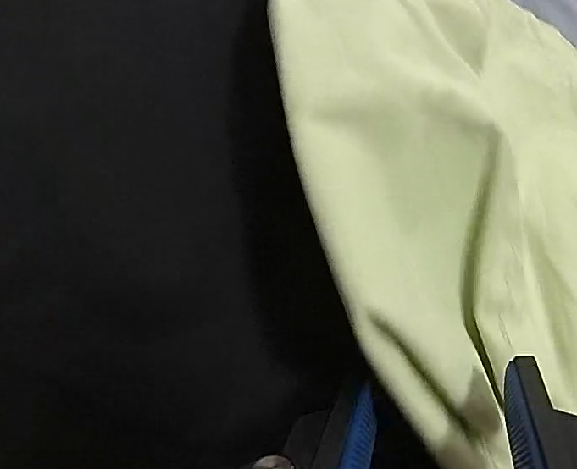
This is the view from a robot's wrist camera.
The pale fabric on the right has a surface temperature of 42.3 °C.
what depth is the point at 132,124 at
Around 132 mm.
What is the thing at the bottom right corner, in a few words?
A dark gripper finger
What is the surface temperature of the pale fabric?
The pale fabric's surface temperature is 42.3 °C.
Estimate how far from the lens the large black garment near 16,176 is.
Estimated at 115 mm.
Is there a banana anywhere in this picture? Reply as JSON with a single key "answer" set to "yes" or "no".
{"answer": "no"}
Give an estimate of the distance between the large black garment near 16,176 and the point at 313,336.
About 87 mm apart.
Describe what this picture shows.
A close-up view shows pale yellow-green fabric with folds lying beside a large black area that looks like cloth, with parts of a gripper at the bottom edge.
